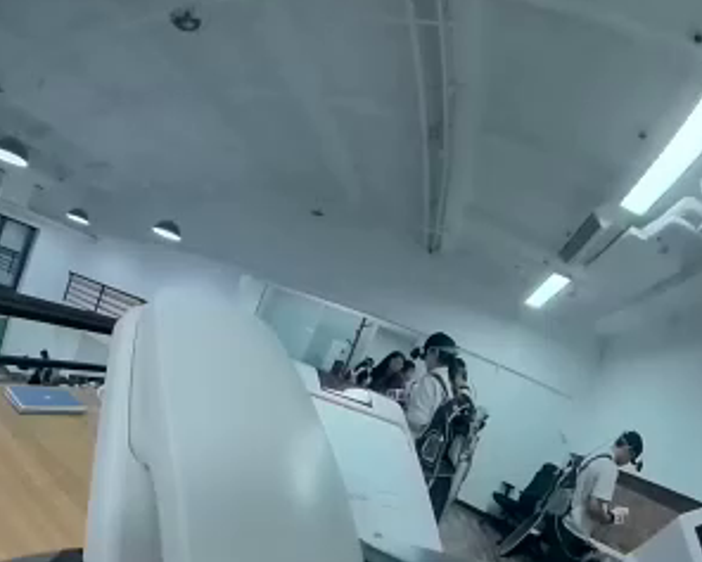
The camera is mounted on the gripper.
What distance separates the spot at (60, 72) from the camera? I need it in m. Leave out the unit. 2.925
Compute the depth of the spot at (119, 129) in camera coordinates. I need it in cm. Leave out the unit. 397.9
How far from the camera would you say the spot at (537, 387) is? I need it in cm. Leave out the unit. 556.0
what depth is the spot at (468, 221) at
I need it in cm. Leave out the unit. 513.2
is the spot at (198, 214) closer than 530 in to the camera yep
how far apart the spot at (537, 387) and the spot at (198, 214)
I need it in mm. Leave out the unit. 5986
